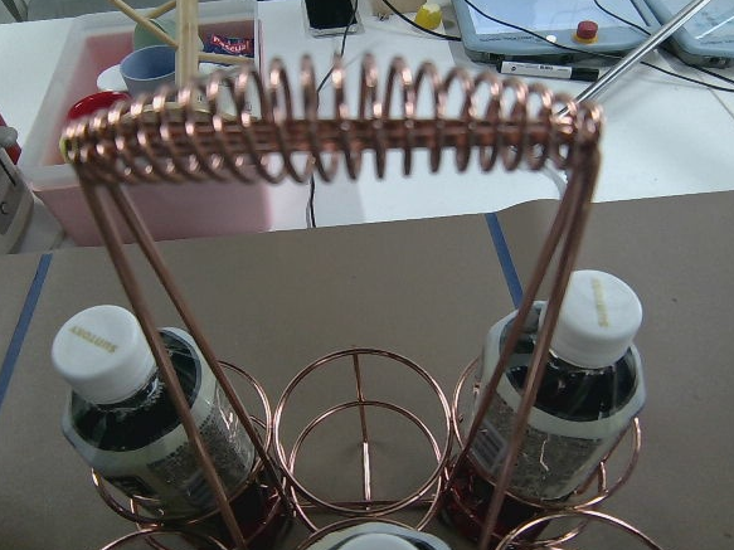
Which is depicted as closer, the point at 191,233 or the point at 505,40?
the point at 191,233

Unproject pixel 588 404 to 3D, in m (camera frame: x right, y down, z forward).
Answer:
(0.081, 0.047, 0.215)

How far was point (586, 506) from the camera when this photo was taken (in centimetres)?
26.5

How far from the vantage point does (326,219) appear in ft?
2.25

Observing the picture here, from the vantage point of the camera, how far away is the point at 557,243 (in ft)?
0.43

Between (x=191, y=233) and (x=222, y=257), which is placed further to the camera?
(x=191, y=233)

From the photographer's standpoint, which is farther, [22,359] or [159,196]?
[159,196]

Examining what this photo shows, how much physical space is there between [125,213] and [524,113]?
7.9 centimetres

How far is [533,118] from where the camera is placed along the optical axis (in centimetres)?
9.7

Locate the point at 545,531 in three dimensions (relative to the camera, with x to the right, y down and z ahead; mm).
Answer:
(108, 155, 355)

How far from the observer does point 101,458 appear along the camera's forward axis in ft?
0.69

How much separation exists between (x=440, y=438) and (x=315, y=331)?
127 mm

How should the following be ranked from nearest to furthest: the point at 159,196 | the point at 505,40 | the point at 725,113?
1. the point at 159,196
2. the point at 725,113
3. the point at 505,40

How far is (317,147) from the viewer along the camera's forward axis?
0.321ft

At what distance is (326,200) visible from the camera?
2.320 ft

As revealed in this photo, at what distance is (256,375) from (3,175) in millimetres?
400

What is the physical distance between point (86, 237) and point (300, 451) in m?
0.39

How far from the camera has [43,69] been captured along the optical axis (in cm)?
91.8

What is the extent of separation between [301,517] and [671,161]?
63.4cm

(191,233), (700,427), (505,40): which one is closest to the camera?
(700,427)

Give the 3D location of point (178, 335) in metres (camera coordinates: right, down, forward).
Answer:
(-0.077, 0.025, 0.237)

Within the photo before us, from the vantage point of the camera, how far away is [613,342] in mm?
195

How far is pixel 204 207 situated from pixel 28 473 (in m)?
0.32
